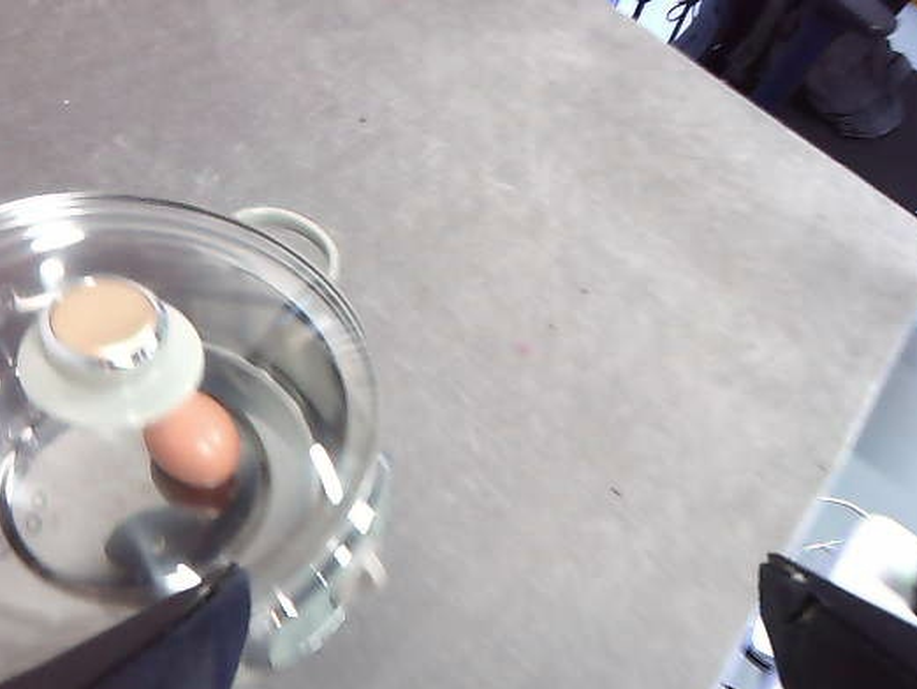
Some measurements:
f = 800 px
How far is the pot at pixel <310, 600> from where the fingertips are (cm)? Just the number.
25.9
